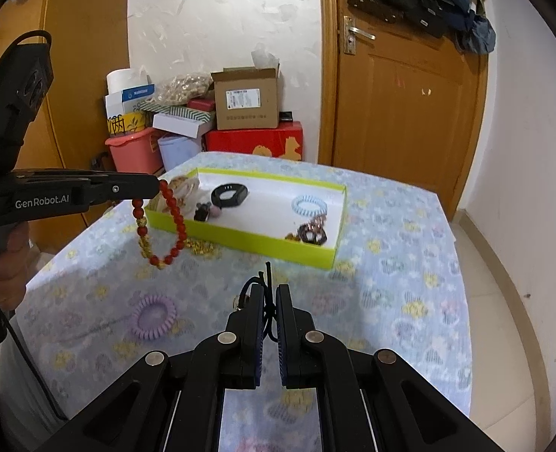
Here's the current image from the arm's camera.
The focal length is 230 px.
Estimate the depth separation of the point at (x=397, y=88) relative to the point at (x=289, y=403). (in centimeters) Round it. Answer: 66 cm
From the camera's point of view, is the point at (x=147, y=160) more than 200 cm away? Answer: No
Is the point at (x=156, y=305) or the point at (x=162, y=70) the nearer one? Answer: The point at (x=156, y=305)
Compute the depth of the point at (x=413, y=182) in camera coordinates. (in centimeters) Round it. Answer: 109 cm
